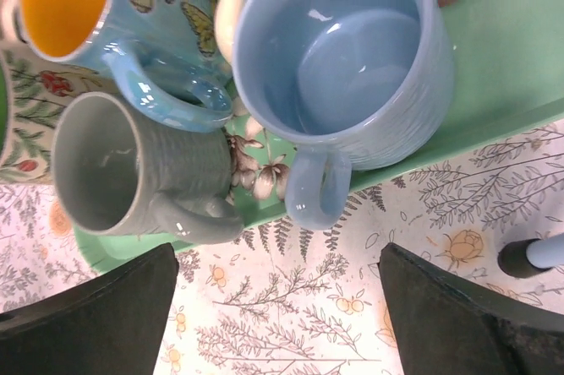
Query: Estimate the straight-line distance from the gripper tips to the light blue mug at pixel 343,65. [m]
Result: 0.14m.
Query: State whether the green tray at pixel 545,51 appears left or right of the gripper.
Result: Right.
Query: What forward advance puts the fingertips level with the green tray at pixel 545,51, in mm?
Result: 105mm.
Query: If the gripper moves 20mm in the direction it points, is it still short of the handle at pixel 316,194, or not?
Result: Yes.
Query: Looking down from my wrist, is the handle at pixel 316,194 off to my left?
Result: No.
